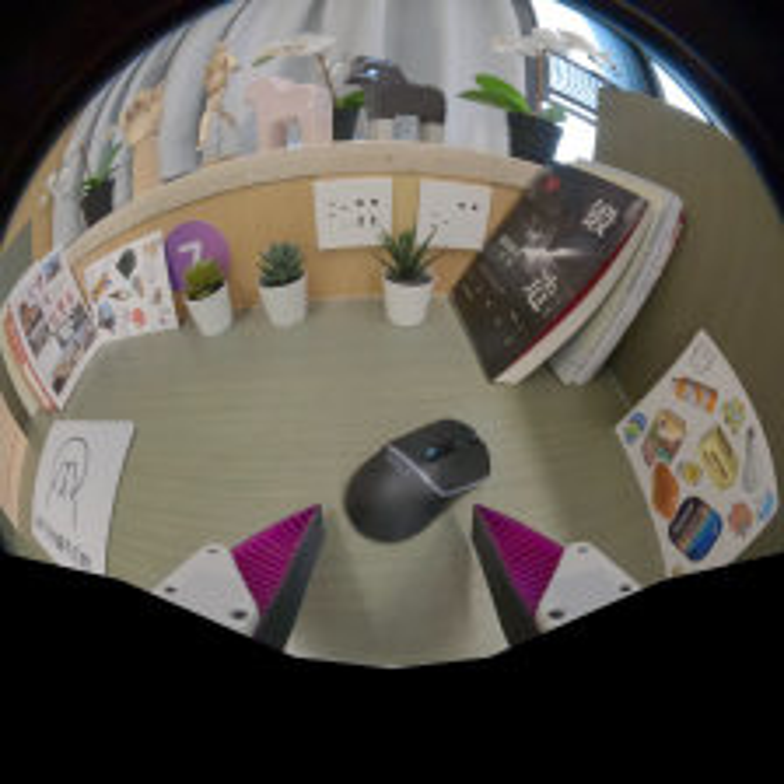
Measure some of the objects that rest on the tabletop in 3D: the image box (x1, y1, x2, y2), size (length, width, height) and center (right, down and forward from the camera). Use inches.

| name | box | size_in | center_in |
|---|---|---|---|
| black computer mouse | [343, 420, 490, 542] | [4.1, 2.0, 1.6] | [0.8, 2.3, 7.8] |

